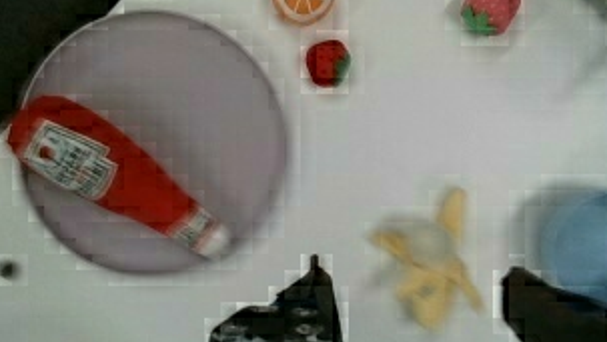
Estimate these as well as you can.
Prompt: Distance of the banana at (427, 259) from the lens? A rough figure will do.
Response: 61 centimetres.

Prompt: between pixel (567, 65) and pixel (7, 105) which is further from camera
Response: Pixel (7, 105).

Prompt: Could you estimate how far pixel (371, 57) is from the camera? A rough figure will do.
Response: 61 centimetres.

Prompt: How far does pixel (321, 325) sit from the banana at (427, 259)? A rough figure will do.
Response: 50 centimetres.

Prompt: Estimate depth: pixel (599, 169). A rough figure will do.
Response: 62 centimetres.

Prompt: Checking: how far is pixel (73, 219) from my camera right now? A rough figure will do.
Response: 60 centimetres.

